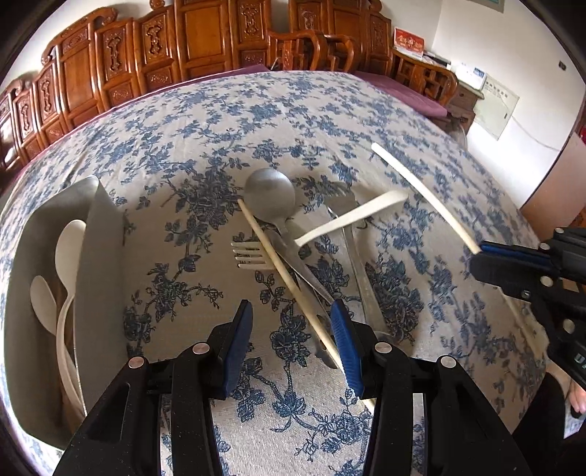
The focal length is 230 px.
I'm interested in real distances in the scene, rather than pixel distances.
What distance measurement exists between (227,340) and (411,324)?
0.126 m

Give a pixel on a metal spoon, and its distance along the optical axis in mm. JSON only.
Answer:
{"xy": [269, 194], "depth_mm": 182}

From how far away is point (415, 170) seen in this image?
24.3 centimetres

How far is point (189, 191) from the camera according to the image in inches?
7.65

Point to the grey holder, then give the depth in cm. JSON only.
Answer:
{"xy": [99, 256], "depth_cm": 11.3}

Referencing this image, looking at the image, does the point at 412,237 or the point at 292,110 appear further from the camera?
the point at 292,110

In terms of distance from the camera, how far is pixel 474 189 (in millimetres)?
243

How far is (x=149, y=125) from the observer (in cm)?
28.1

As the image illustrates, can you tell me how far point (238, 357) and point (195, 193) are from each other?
161 millimetres

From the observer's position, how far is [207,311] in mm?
137

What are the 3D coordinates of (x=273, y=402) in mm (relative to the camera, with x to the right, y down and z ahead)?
(-12, 89, 109)

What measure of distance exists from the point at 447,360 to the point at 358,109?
0.405m

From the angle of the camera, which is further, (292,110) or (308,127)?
(292,110)

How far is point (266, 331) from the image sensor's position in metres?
0.133

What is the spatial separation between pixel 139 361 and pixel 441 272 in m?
0.213

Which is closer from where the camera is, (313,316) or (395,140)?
(313,316)

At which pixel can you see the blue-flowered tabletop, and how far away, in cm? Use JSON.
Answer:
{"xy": [183, 147], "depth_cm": 23.7}

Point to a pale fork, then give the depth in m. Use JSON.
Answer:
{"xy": [265, 260], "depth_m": 0.160}

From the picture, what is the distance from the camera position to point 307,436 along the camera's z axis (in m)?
0.098

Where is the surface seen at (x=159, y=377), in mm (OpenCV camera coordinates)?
(-49, 48, 63)

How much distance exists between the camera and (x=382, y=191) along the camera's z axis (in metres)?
0.212
